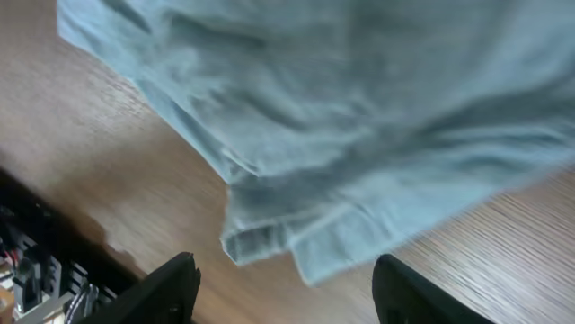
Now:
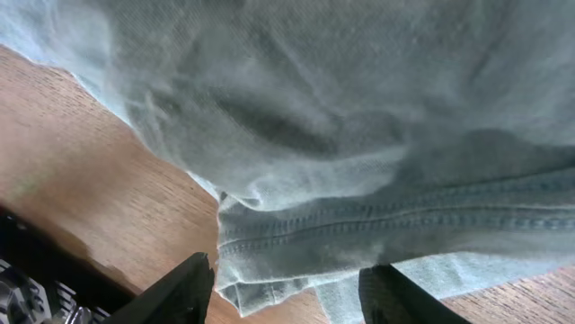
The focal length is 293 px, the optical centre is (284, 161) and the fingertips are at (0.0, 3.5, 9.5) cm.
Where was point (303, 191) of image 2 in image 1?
[288, 160]
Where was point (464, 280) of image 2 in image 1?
[392, 233]
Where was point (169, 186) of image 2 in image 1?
[188, 175]
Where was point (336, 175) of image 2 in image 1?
[309, 150]
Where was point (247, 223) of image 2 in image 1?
[250, 189]
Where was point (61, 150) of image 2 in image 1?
[105, 146]
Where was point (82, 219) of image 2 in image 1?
[107, 205]
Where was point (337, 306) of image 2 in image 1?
[308, 262]
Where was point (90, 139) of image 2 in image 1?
[132, 136]
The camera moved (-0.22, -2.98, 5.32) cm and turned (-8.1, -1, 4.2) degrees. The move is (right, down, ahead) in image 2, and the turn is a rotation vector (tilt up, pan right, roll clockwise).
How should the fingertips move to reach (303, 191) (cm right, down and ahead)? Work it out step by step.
Same point in image 1: (288, 160)
Lens distortion: small
Without the rotation = (288, 160) rotated by (8.1, 1, -4.2) degrees = (292, 118)
Parallax in y = 118 - 191 = -73 px
Pixels from centre = 118 - 161 = -43 px
Depth = (focal length * move down - pixels from centre * move ahead) / parallax = (293 * (-2.98) - (-43) * 5.32) / (-73) = (-873.14 - (-228.76)) / (-73) = -644.38 / (-73) = 8.8 cm
Right of the camera = (x - centre x) * depth / focal length = (303 - 284) * 8.8 / 293 = 0.6 cm
Down from the camera = (y - centre y) * depth / focal length = (191 - 161) * 8.8 / 293 = 0.9 cm
Offset = (right, down, depth) - fingertips = (0.6, 0.9, 8.8) - (0.0, 3.5, 9.5) = (0.6, -2.6, -0.7) cm
If I closed now, would that point be between the fingertips? no
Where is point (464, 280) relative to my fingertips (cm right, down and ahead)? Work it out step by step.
Same point in image 1: (392, 233)
Lens distortion: small
Without the rotation = (392, 233) rotated by (8.1, 1, -4.2) degrees = (399, 183)
Parallax in y = 183 - 280 = -97 px
Pixels from centre = 183 - 161 = 22 px
Depth = (focal length * move down - pixels from centre * move ahead) / parallax = (293 * (-2.98) - 22 * 5.32) / (-97) = (-873.14 - 117.04) / (-97) = -990.18 / (-97) = 10.2 cm
Right of the camera = (x - centre x) * depth / focal length = (464 - 284) * 10.2 / 293 = 6.3 cm
Down from the camera = (y - centre y) * depth / focal length = (280 - 161) * 10.2 / 293 = 4.1 cm
Offset = (right, down, depth) - fingertips = (6.3, 4.1, 10.2) - (0.0, 3.5, 9.5) = (6.3, 0.6, 0.7) cm
If I closed now, would that point be between the fingertips? no
